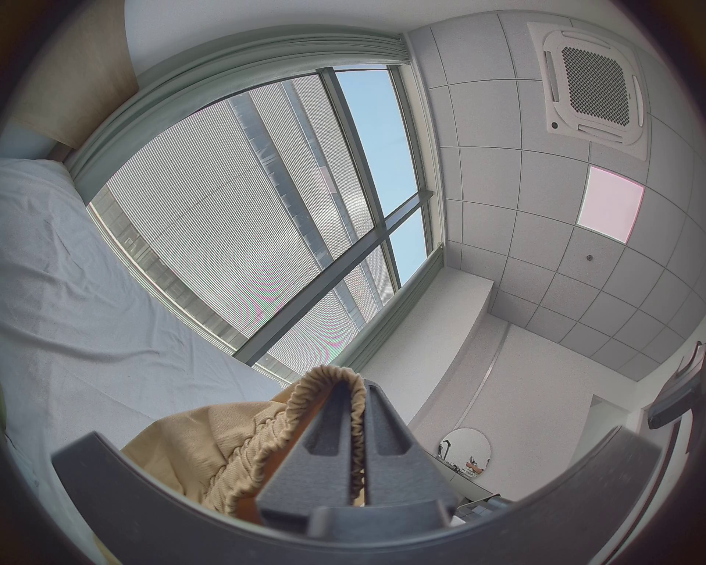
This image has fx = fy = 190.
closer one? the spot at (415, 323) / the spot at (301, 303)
spot at (301, 303)
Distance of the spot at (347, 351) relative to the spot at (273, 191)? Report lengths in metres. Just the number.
1.52
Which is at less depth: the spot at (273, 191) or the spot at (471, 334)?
spot at (273, 191)
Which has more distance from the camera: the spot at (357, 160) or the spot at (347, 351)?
spot at (347, 351)
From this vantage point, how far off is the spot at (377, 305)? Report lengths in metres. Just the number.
2.15
